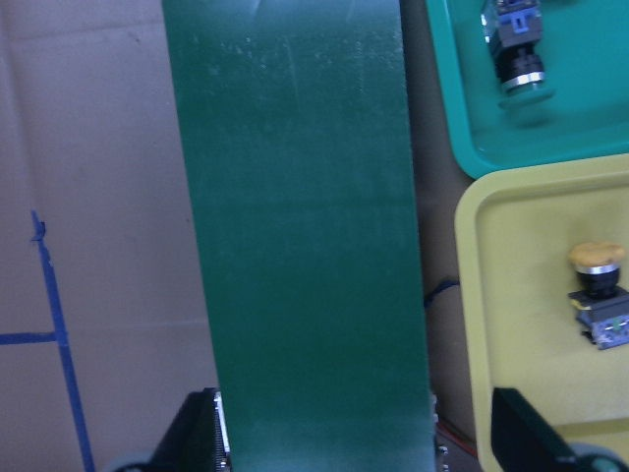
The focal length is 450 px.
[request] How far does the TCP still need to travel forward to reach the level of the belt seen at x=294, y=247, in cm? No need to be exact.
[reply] 15 cm
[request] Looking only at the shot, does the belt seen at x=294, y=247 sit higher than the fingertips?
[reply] yes
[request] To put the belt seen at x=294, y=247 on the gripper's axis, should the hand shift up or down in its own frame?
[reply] up
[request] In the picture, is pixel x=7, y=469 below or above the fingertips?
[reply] below
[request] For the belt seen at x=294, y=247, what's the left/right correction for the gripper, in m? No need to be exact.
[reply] left: 0.03 m
